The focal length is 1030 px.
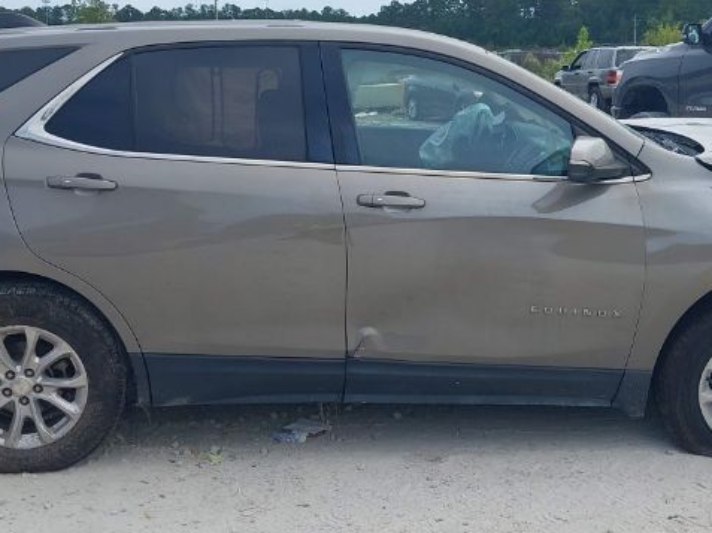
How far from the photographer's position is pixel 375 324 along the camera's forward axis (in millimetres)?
4257

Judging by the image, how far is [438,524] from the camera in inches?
153

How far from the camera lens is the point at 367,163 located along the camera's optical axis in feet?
13.9

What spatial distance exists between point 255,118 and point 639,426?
7.42ft

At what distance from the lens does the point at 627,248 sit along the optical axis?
4.20 m

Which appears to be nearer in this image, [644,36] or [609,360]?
[609,360]

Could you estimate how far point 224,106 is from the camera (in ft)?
14.1

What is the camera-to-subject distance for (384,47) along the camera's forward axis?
4.34 m

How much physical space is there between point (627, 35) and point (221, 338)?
43.4 m

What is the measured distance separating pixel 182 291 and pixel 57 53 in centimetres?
116

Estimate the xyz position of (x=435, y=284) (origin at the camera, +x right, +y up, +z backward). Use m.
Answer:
(0.32, -0.07, -4.20)

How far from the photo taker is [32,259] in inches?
164

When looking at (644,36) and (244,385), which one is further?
(644,36)

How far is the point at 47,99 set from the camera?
168 inches

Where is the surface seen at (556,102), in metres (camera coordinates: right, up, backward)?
(0.85, 0.69, -4.31)

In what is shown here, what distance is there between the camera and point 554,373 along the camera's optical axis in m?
4.34

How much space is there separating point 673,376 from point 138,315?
88.3 inches

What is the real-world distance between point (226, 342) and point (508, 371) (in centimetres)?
118

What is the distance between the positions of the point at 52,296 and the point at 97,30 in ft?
3.88

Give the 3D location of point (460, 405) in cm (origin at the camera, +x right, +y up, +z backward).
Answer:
(48, -64, -481)
